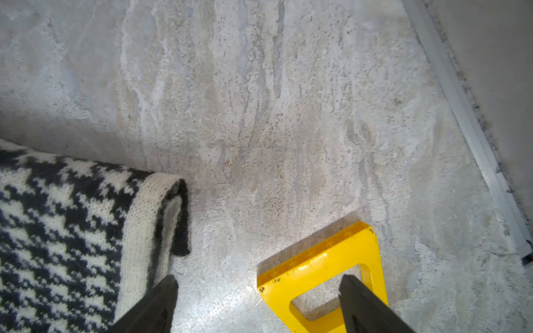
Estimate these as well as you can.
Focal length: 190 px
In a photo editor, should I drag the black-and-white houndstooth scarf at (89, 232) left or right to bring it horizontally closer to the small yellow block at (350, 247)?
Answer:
right
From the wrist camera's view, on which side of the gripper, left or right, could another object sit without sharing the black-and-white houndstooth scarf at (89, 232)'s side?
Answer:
right
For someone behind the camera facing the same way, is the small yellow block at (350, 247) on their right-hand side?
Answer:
yes
